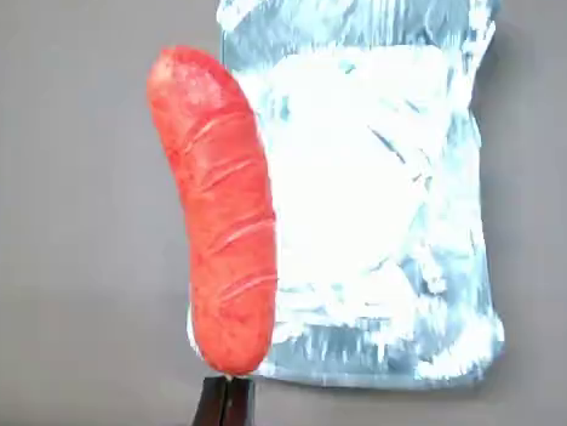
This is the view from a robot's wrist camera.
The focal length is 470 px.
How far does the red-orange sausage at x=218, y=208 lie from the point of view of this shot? Approx. 124 mm
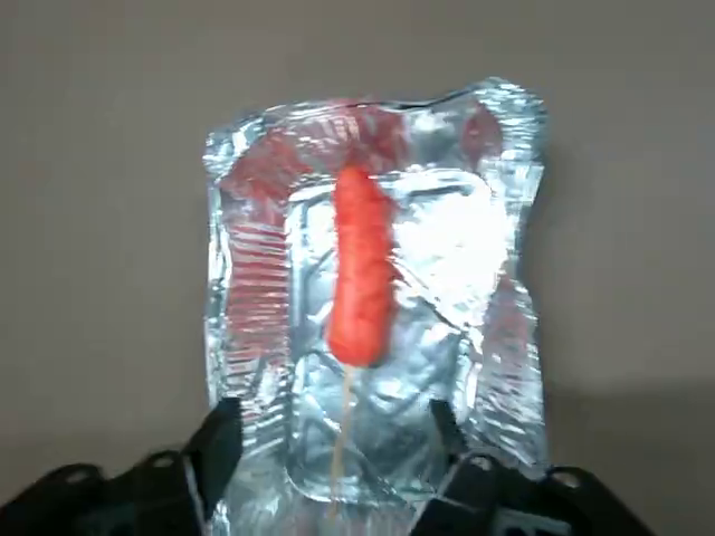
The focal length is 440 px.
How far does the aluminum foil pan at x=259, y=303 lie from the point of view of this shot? Approx. 221 mm
